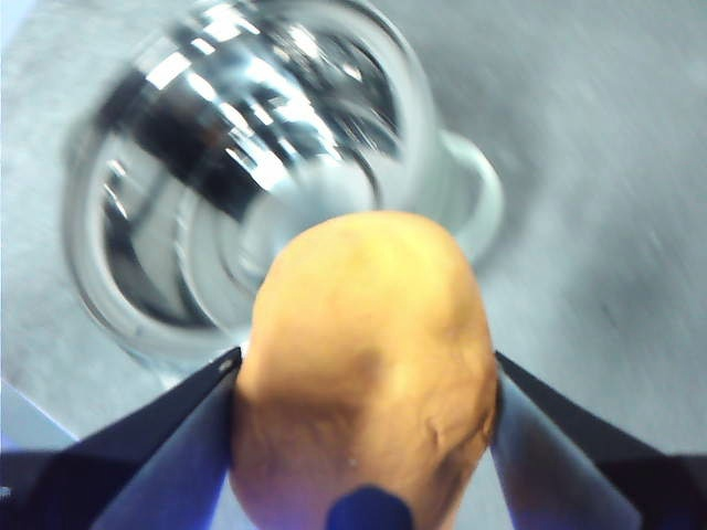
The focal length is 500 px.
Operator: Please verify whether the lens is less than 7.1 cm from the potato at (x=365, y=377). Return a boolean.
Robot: false
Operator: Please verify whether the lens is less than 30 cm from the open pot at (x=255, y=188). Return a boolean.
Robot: false
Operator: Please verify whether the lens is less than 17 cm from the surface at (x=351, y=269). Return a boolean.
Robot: true
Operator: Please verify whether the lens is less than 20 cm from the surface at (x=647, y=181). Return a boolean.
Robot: false
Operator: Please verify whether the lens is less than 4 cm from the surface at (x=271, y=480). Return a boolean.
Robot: false
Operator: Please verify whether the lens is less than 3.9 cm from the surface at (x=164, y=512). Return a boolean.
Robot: false
